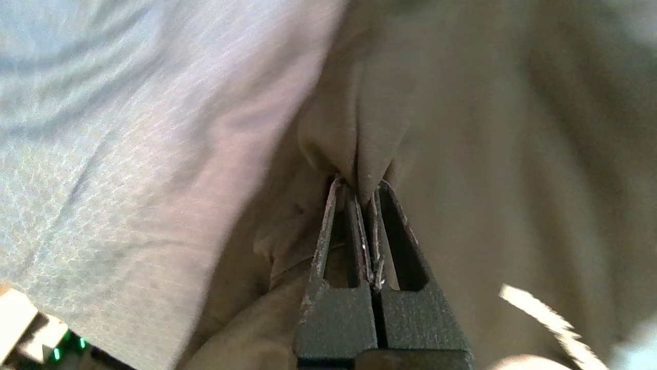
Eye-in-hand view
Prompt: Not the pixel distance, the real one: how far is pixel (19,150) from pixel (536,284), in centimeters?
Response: 28

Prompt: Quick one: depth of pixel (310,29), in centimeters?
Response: 15

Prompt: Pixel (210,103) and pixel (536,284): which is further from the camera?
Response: pixel (536,284)

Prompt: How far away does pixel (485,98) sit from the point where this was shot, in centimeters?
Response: 17

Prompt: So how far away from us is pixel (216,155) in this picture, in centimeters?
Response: 16

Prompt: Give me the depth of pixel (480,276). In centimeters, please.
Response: 18

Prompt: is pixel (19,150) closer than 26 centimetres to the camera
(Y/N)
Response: Y

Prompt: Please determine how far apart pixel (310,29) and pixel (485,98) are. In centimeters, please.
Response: 9

